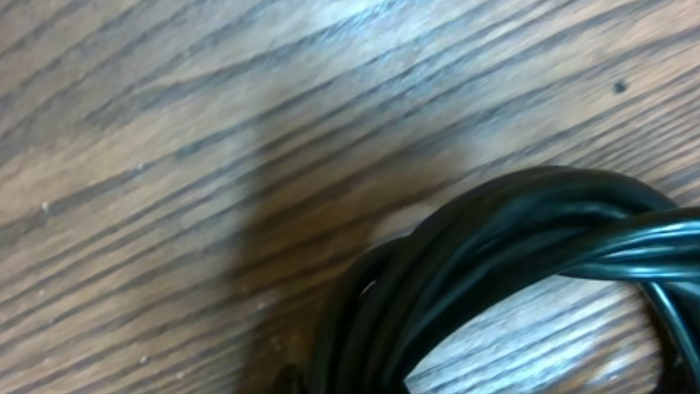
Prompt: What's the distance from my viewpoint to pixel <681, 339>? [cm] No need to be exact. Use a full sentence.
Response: The range from the camera to pixel <681, 339> is 12 centimetres.

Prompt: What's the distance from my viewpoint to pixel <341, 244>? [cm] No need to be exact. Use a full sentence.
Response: The range from the camera to pixel <341, 244> is 12 centimetres.

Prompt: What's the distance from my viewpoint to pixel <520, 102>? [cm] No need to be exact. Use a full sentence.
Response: The range from the camera to pixel <520, 102> is 12 centimetres.

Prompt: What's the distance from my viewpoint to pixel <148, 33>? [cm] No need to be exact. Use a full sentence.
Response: The range from the camera to pixel <148, 33> is 11 centimetres.

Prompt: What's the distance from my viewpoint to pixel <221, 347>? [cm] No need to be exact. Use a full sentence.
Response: The range from the camera to pixel <221, 347> is 12 centimetres.

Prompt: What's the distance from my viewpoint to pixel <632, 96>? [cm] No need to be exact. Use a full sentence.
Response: The range from the camera to pixel <632, 96> is 12 centimetres.

